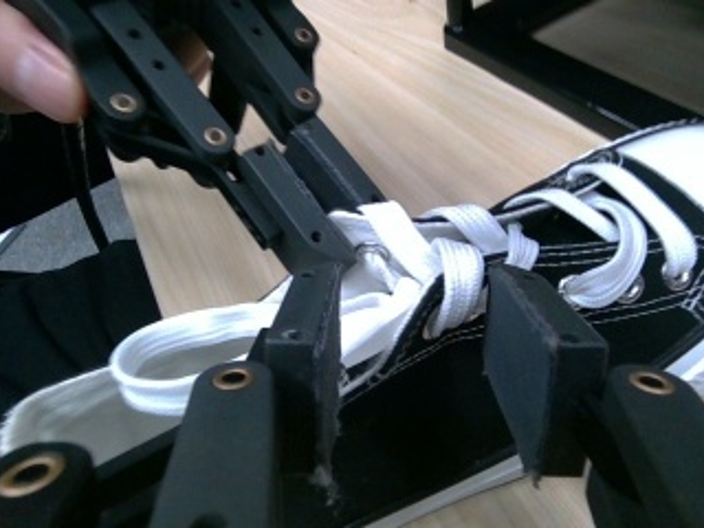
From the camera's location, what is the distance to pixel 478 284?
0.330 feet

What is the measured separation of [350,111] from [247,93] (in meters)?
0.158

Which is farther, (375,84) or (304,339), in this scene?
(375,84)

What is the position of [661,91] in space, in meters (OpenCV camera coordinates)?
(0.160, -0.090, 0.241)

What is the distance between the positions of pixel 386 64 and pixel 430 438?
0.875 feet

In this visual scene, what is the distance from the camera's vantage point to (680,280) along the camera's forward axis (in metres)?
0.136

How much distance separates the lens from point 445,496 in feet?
0.439

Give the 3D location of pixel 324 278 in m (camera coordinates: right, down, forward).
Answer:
(-0.005, 0.003, 0.090)

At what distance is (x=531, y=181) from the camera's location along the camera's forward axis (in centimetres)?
23.1

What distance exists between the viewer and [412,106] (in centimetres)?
29.1

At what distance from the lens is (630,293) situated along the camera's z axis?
0.443 feet

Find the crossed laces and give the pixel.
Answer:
(458, 273)

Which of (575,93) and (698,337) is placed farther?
(575,93)

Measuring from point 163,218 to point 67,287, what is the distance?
129mm

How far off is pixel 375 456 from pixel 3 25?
15.1 centimetres

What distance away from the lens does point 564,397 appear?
69mm

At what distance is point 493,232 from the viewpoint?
0.124m

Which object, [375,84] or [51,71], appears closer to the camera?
[51,71]
